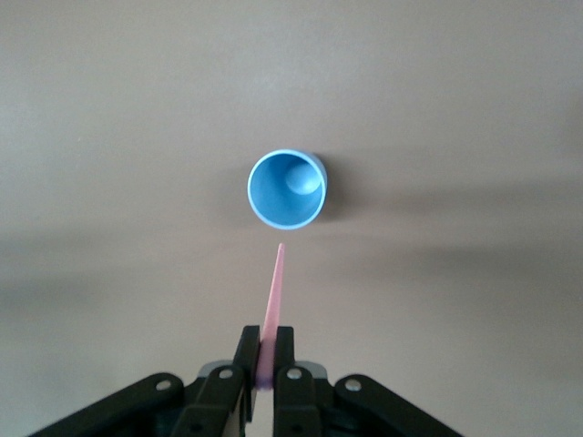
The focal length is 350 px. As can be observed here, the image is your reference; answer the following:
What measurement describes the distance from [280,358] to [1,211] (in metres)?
0.621

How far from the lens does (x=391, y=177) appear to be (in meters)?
0.426

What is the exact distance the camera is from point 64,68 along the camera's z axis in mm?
467

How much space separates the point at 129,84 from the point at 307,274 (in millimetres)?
343

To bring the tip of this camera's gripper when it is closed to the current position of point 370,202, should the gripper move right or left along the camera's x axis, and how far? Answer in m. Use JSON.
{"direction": "right", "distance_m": 0.106}

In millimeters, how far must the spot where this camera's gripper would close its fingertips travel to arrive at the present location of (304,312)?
341

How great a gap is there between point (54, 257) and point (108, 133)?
23.0 cm

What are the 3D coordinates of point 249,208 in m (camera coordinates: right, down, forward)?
(-0.059, -0.015, 0.470)

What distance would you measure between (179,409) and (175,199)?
0.410 m

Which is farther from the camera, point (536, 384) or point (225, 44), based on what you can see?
point (536, 384)

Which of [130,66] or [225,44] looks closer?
[225,44]

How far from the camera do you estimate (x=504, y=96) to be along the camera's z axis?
381mm

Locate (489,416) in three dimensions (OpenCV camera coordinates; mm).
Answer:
(273, 274, 486)

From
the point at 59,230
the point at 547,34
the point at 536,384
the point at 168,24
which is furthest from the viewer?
the point at 59,230

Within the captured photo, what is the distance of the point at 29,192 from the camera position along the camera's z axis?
0.529 m

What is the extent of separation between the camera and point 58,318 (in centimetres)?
58.4

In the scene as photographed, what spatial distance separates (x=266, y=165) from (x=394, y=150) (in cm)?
15.5

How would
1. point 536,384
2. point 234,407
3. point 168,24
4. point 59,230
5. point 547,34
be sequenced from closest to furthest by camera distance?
point 234,407
point 547,34
point 168,24
point 536,384
point 59,230

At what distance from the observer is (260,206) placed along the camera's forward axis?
36.8 cm

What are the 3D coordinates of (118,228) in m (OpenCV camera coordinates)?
(-0.258, 0.013, 0.517)

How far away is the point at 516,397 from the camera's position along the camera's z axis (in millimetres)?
471

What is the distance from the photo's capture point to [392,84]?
399 millimetres

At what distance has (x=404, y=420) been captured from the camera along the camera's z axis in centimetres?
9.4

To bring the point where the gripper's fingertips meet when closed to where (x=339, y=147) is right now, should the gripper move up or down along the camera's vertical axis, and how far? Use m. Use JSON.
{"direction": "up", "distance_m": 0.148}

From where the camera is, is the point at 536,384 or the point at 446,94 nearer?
the point at 446,94

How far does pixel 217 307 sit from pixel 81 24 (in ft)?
1.372

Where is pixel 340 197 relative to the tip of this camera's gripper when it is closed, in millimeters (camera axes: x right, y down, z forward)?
(69, -88, 280)
